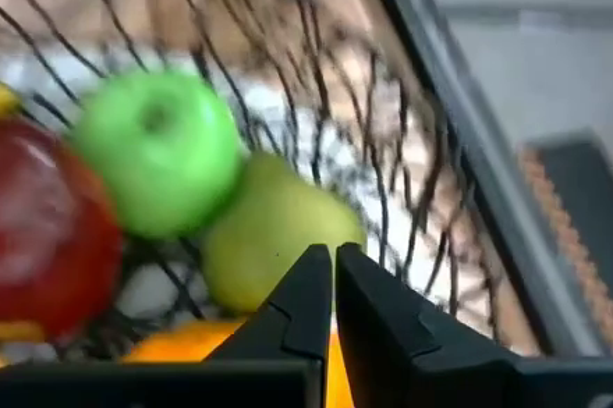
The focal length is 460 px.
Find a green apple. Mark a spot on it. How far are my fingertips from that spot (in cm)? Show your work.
Where the fingertips would meet: at (341, 269), depth ≈ 10.9 cm
Green apple: at (156, 139), depth ≈ 19.0 cm
Forward = object depth − fingertip depth = 19.0 − 10.9 = 8.1 cm
Right of the fingertips ≈ -7.0 cm
Down from the fingertips ≈ -4.1 cm
Distance = √(forward² + right² + down²) = √(8.1² + (-7.0)² + (-4.1)²) = 11.5 cm
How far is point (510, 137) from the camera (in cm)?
162.9
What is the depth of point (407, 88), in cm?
36.9
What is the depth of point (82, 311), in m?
0.172
